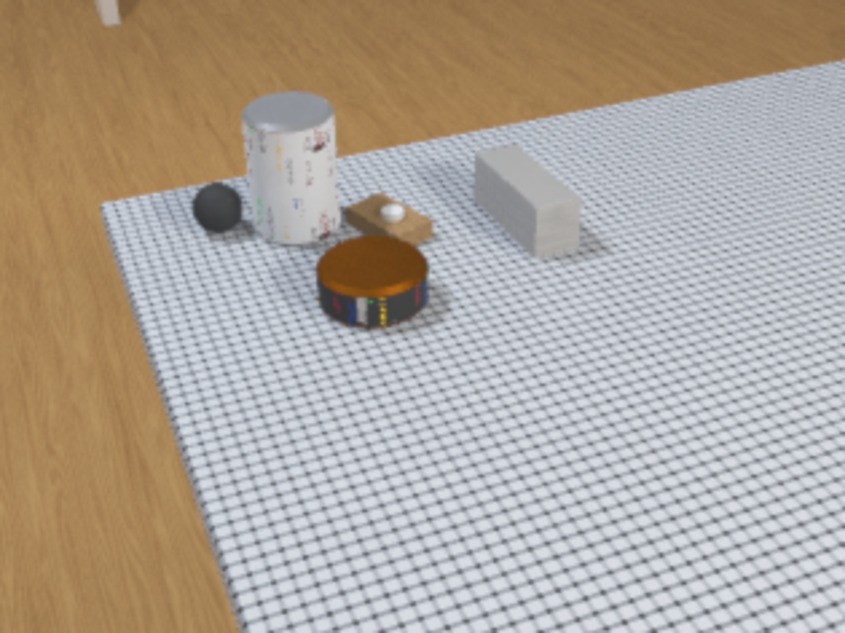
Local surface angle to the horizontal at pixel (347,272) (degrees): 1
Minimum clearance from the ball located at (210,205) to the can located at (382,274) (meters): 0.112
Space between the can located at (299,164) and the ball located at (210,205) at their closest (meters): 0.008
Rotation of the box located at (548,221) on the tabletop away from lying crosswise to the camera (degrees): 66
